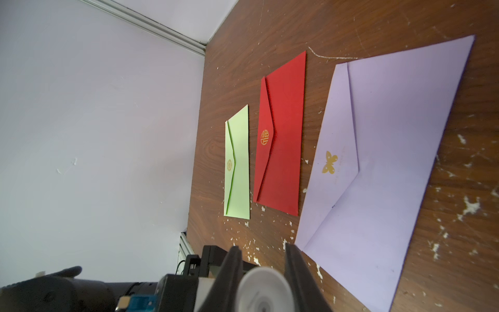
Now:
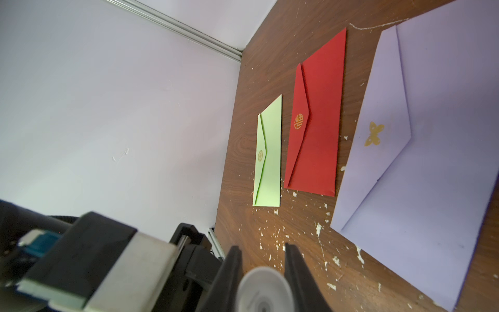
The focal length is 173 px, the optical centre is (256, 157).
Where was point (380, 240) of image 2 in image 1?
[335, 260]
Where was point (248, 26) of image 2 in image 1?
[210, 21]
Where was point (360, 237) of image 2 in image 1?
[320, 255]
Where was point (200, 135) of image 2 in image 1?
[164, 138]
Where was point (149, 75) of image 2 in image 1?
[95, 72]
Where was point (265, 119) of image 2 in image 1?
[233, 128]
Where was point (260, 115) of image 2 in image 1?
[227, 122]
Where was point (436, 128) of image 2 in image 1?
[377, 168]
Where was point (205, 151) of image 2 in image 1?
[171, 155]
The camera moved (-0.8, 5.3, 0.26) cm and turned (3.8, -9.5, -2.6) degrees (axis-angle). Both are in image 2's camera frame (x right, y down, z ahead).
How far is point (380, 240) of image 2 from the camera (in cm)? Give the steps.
Match in image 1: (335, 260)
Lens distortion: small, but non-square pixels can throw off triangulation
Estimated depth ≈ 18.0 cm
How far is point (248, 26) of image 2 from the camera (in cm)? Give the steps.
Match in image 1: (210, 21)
Lens distortion: small, but non-square pixels can throw off triangulation
Estimated depth ≈ 65.1 cm
